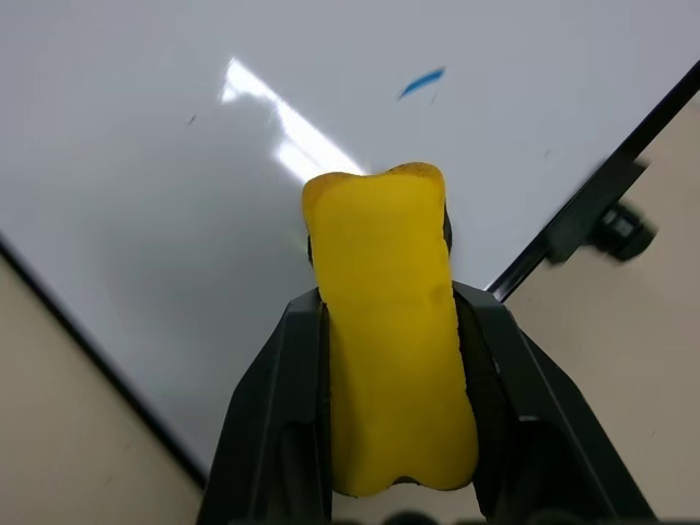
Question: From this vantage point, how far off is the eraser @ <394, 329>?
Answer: Estimated at 7.8 cm.

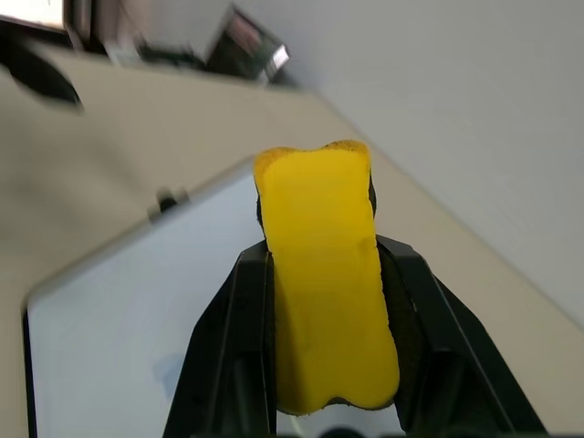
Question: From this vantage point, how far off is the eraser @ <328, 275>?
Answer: Estimated at 7.9 cm.

